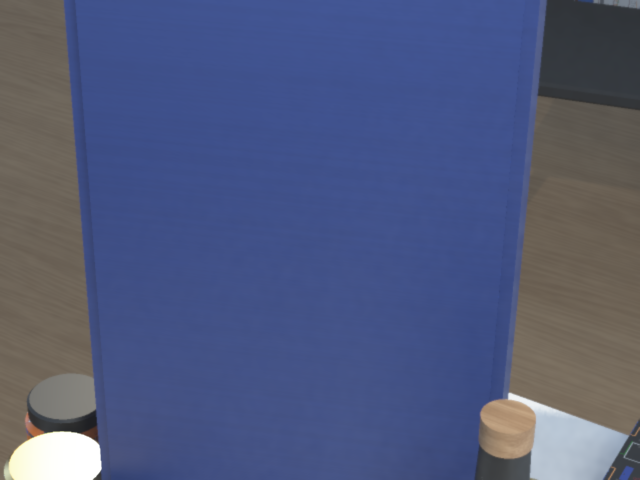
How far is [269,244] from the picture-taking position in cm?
93.9

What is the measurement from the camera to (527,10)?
83.6 cm

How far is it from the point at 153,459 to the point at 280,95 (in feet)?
0.970

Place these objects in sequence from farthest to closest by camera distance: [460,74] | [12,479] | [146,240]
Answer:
1. [12,479]
2. [146,240]
3. [460,74]

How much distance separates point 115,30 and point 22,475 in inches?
14.05

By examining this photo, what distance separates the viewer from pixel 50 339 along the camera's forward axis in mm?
2959

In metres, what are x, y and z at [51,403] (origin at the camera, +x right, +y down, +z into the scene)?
(-0.199, 0.121, 1.145)

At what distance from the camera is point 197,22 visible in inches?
34.27

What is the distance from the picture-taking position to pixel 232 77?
34.83 inches

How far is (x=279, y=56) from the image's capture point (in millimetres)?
873

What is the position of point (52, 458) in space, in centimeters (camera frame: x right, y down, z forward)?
(-18.9, 15.5, 109.5)

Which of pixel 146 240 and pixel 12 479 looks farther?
pixel 12 479

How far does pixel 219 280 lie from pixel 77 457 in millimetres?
217

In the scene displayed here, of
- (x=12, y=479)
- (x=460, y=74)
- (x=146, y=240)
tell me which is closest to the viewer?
(x=460, y=74)

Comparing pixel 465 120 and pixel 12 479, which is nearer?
pixel 465 120

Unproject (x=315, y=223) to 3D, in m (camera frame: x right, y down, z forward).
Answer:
(-0.003, -0.010, 0.926)

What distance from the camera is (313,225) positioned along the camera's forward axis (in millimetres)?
927

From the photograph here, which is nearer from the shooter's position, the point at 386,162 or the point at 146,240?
the point at 386,162

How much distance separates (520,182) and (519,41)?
0.090 meters

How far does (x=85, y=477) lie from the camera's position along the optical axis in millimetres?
1078

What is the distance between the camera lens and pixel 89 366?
2887mm

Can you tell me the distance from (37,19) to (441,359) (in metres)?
3.455

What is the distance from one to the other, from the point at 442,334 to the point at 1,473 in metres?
1.815
